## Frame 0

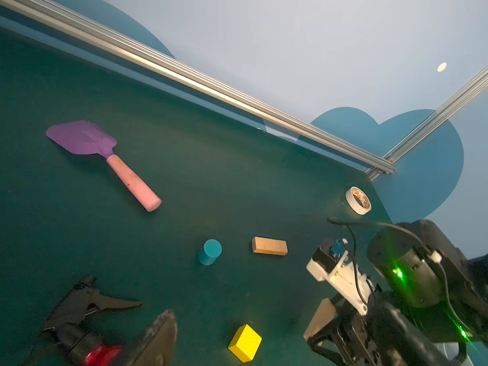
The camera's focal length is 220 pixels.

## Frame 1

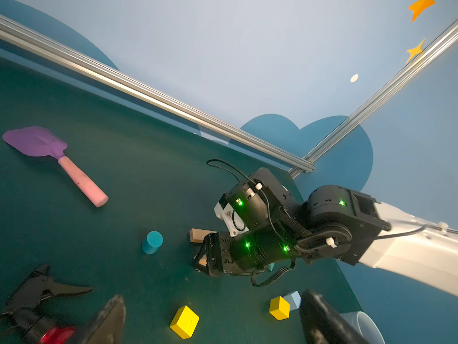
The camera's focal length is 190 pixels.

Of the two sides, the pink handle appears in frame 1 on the left.
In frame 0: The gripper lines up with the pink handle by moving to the left.
